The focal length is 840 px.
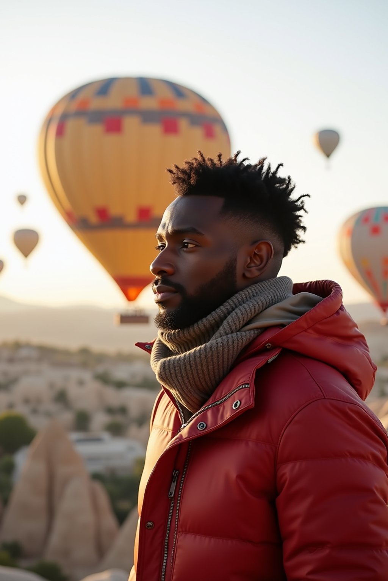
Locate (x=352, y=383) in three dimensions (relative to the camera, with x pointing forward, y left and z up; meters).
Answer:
(1.81, -0.34, -0.20)

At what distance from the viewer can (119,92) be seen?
1808cm

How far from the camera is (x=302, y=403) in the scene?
1640mm

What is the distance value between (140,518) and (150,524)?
4 centimetres

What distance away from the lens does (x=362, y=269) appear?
27.2 m

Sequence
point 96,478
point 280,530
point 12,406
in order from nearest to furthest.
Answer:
point 280,530 < point 96,478 < point 12,406

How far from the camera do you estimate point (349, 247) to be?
27312 mm

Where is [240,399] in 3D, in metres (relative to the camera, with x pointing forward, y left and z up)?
(1.67, -0.09, -0.22)

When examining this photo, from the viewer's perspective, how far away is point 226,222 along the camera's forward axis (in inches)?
75.8

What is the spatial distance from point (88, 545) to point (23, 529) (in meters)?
2.88

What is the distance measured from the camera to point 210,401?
1753mm

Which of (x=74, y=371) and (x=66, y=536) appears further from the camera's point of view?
(x=74, y=371)

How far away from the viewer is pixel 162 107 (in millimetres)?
17641

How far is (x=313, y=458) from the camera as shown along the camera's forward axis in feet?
5.24

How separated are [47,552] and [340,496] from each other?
26575 millimetres

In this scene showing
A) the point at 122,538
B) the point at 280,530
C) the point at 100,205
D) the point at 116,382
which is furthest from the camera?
the point at 116,382

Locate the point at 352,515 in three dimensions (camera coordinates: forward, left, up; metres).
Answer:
(1.54, -0.29, -0.42)

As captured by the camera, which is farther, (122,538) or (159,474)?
(122,538)

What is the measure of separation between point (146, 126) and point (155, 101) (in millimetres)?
736

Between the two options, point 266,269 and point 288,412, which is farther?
point 266,269

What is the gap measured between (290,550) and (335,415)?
0.27 metres

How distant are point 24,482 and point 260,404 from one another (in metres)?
27.7

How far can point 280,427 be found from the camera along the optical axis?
64.5 inches
